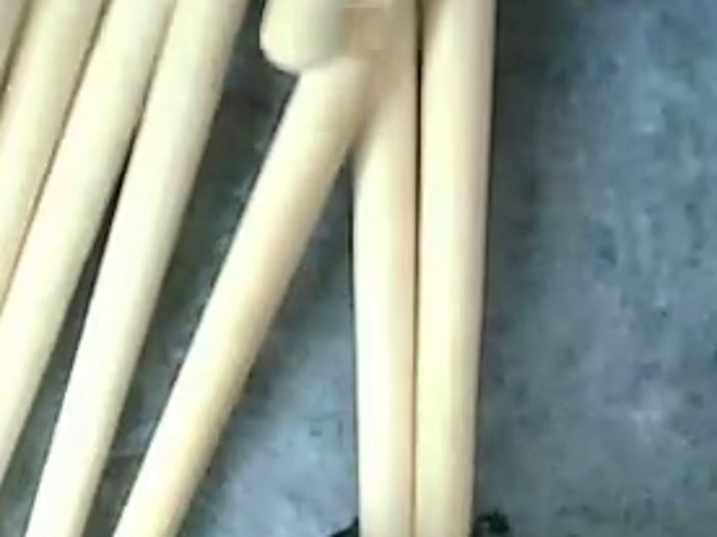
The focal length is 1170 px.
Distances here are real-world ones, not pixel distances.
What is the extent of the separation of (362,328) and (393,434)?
1.2 cm

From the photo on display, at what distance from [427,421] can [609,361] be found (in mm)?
20

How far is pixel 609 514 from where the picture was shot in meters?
0.128

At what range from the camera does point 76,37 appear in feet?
0.348

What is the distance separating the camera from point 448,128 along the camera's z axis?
0.340 ft

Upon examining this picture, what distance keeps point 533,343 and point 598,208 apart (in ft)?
0.052

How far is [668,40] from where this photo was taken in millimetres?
105

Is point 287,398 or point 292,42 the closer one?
point 292,42

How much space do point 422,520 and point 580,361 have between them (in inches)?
0.91

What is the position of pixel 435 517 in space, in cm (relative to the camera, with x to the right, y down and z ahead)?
(0.8, 2.6, 11.9)

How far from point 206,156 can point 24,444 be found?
0.040 metres

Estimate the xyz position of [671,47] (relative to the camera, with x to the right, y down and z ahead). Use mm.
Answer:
(28, -20, 105)

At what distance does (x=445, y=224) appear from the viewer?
0.108 m

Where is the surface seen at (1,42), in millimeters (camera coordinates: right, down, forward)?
(-31, -19, 106)

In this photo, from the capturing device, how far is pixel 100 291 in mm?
116

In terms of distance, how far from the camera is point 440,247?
109 mm

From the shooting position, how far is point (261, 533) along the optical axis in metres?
0.130

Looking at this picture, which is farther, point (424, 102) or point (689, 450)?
point (689, 450)

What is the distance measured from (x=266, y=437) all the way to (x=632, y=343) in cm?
4.0

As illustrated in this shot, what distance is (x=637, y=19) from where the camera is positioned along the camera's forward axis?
10.4 centimetres
